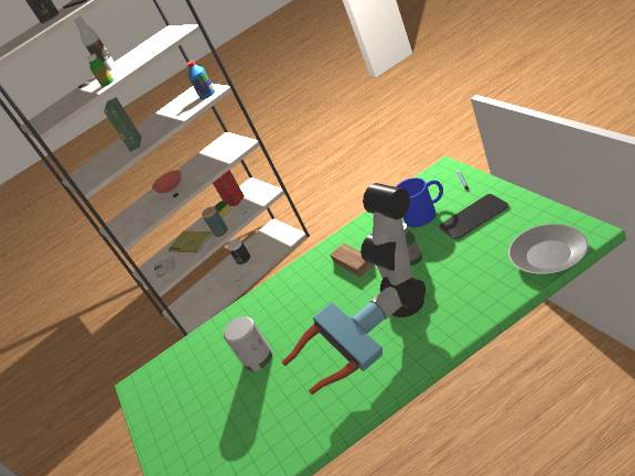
[INFO] the spot at pixel [210, 299] vs the block @ [351, 260] nearer: block @ [351, 260]
[INFO] the mug @ [421, 202] vs the spot at pixel [547, 263] nearer: spot at pixel [547, 263]
[INFO] the spot at pixel [585, 182] vs the spot at pixel [348, 335] nearer: spot at pixel [348, 335]
[INFO] the spot at pixel [421, 183] vs the can @ [248, 344] nearer: can @ [248, 344]
